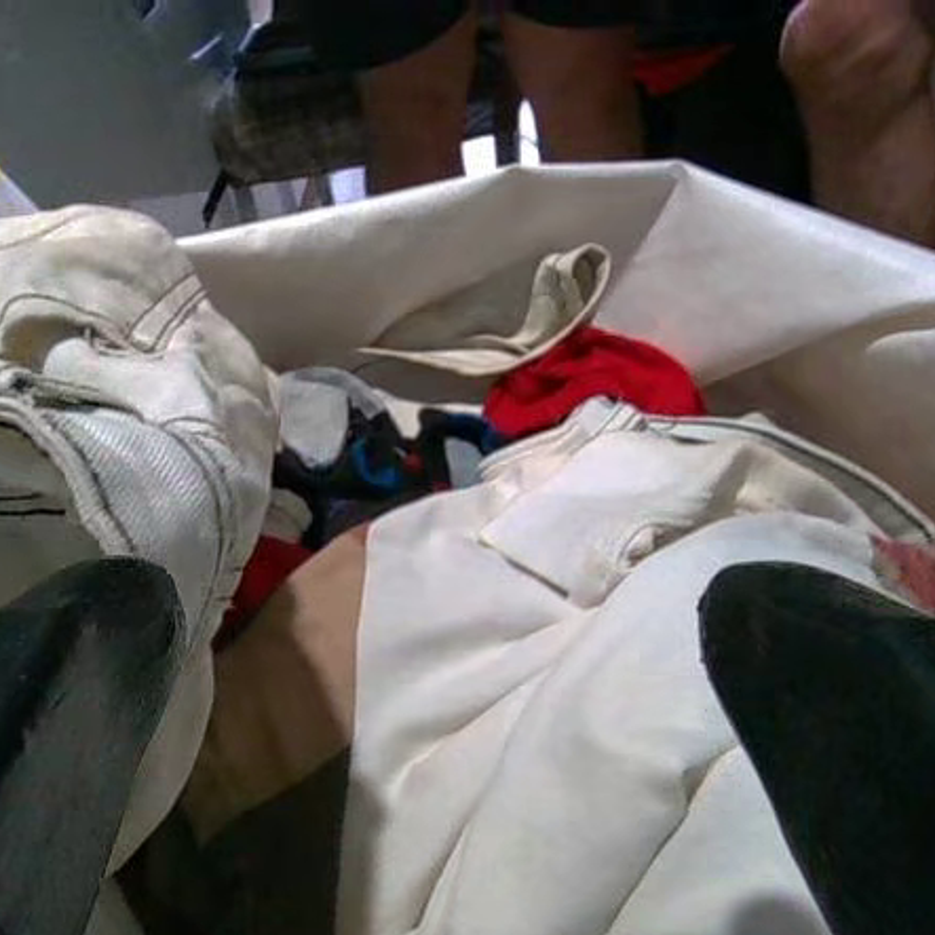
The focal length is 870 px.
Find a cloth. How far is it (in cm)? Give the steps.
Position in the image: (596, 364)
Edges: (492, 389), (682, 366)
Span in pixels = √((682 - 492)² + (389 - 366)²) = 191 px
True span ≈ 8.7 cm
Distance from the camera = focal length · true span / span in pixels = 870 · 8.7 / 191 = 39.6 cm
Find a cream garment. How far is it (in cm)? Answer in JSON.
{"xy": [560, 817], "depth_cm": 17.9}
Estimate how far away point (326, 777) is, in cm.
22.9
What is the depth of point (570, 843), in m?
0.175
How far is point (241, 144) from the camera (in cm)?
107.9
